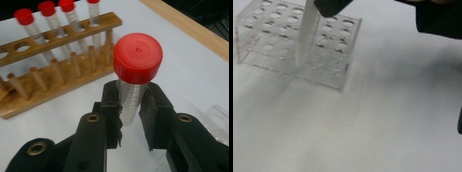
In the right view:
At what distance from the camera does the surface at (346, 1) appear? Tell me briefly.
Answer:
Its depth is about 230 mm.
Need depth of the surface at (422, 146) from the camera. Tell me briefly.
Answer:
337 mm from the camera.
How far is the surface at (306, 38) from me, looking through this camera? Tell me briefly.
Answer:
Approximately 249 mm.
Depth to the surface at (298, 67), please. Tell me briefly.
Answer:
Looks like 359 mm.
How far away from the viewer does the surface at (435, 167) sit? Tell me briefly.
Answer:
About 320 mm.
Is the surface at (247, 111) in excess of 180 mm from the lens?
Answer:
yes
